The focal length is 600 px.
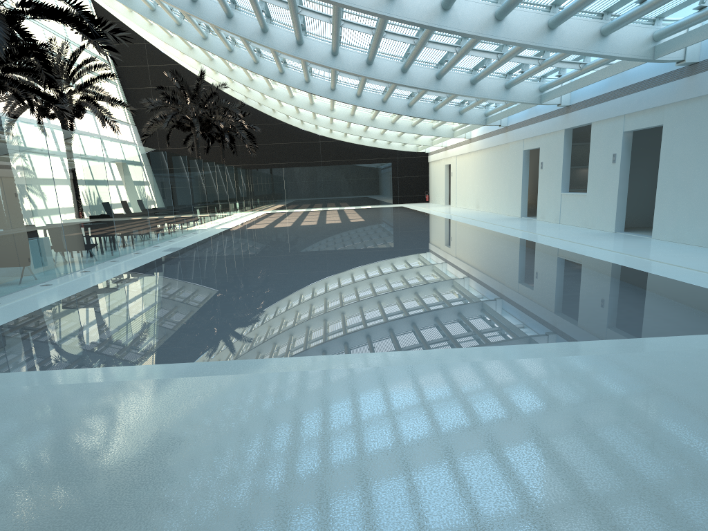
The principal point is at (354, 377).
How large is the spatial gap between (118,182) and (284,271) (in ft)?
20.9

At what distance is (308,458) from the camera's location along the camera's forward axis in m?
3.20

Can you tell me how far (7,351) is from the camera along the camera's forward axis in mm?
5985

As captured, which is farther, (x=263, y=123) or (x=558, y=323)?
(x=263, y=123)

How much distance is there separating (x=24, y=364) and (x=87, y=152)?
8963 mm

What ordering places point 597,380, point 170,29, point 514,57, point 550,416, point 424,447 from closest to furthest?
point 424,447
point 550,416
point 597,380
point 514,57
point 170,29

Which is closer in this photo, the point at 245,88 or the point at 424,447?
the point at 424,447

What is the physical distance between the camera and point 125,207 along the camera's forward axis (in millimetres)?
14901

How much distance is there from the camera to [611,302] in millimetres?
6927

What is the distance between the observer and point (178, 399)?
4212 mm

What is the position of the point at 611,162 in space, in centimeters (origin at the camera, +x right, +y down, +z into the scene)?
(619, -516, 1449)

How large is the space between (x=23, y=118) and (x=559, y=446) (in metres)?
27.5

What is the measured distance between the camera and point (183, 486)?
2.96m

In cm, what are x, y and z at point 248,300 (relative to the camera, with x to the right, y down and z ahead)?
(-142, -104, 815)

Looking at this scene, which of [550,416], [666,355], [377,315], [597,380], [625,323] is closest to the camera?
[550,416]

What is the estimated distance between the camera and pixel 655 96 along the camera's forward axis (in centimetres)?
1236

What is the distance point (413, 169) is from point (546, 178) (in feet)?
76.3

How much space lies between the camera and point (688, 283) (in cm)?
784

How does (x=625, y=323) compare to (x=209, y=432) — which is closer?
(x=209, y=432)

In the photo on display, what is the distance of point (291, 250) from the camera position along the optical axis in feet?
47.2

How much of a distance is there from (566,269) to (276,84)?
2236 cm

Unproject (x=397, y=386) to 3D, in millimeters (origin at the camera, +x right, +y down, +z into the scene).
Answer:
(311, 65, 4265)

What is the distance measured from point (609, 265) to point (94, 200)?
410 inches
